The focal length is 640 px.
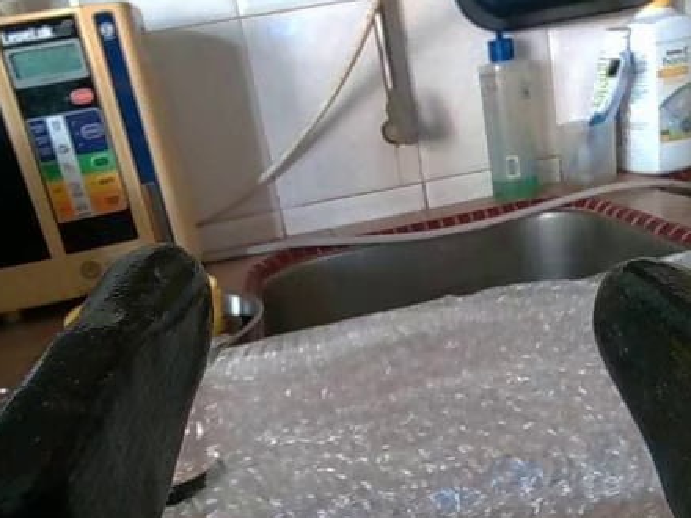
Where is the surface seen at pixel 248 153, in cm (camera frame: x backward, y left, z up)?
(-79.0, 12.0, 13.3)

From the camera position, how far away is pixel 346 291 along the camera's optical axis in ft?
2.46

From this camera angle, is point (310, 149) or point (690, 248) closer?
point (690, 248)

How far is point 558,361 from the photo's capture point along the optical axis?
1.096 feet

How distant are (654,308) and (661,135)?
790 millimetres

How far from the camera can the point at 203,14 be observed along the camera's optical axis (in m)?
0.75

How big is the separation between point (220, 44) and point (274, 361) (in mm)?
507

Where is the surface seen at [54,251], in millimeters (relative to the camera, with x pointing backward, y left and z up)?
(-625, 284, 7)

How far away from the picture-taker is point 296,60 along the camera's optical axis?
77.1 centimetres

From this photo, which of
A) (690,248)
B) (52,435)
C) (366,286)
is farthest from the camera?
(366,286)

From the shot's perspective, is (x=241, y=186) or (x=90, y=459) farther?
(x=241, y=186)

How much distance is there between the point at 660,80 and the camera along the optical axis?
754mm

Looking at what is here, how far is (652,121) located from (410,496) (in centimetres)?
66.6

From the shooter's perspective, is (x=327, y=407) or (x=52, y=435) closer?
(x=52, y=435)

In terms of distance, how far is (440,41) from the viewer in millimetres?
788

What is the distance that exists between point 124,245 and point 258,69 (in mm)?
278

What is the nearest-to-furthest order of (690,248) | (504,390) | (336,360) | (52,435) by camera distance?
(52,435), (504,390), (336,360), (690,248)

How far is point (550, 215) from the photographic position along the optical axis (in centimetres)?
74.3

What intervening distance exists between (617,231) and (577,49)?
0.29 meters

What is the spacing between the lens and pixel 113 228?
63.0 cm

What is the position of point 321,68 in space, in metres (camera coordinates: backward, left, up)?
(-0.777, 0.030, 0.236)

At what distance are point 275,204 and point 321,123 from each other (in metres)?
0.12

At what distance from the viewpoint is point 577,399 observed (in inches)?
12.11
